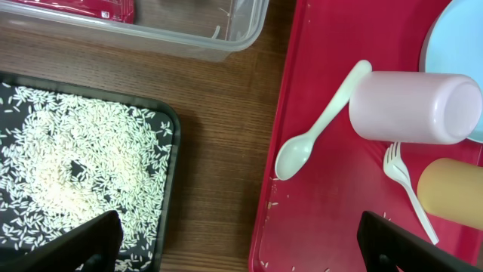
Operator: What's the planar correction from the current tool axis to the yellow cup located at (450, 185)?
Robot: 232 millimetres right, then 96 millimetres down
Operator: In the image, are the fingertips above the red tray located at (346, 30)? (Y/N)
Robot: N
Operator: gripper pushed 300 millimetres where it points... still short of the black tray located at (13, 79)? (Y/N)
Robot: N
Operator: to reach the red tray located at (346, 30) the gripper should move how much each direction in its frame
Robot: 113 millimetres right, then 59 millimetres up, then 219 millimetres forward
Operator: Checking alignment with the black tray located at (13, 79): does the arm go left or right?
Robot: Left
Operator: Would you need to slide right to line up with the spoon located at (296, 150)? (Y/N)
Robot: Y
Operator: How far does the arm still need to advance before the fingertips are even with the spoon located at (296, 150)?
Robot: 157 millimetres
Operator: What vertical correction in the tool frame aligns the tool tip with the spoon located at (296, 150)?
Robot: 56 millimetres down
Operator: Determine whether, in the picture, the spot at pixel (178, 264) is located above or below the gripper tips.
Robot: Below
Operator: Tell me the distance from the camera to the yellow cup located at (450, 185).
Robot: 270 millimetres
